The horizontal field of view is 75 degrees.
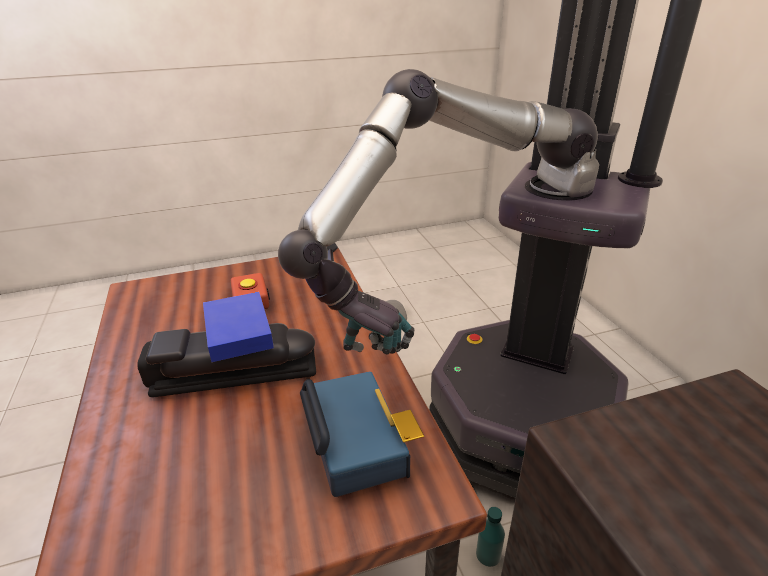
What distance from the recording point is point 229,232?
2.506m

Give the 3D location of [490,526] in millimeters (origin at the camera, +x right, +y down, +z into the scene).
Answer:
(244, 547, 1157)

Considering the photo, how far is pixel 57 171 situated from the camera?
84.09 inches

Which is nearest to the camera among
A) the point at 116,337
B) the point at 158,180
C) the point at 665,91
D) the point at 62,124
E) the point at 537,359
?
the point at 665,91

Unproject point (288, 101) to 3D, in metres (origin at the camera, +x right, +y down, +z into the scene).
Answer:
(-0.433, -0.845, 2.288)

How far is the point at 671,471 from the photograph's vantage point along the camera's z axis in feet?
2.573

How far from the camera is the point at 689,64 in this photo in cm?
151.9

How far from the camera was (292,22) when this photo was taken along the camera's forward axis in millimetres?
2135

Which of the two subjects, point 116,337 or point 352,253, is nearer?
point 116,337

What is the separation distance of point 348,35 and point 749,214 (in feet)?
5.572

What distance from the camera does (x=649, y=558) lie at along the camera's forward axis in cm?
66.9

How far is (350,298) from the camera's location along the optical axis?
801mm

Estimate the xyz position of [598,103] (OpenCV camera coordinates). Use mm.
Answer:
(453, -389, 1065)

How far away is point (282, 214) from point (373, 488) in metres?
1.880

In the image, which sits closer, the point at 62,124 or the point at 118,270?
the point at 62,124

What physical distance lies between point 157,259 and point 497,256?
1.678 m

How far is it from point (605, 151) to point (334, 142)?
1.583 m

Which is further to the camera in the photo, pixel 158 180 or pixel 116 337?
pixel 158 180

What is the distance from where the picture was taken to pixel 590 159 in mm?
1000

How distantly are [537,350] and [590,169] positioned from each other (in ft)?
1.951

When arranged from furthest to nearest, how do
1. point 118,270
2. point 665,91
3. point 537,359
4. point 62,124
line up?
point 118,270 > point 62,124 > point 537,359 > point 665,91

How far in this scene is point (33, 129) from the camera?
203.5 centimetres

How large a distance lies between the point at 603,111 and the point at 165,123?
1.820 meters
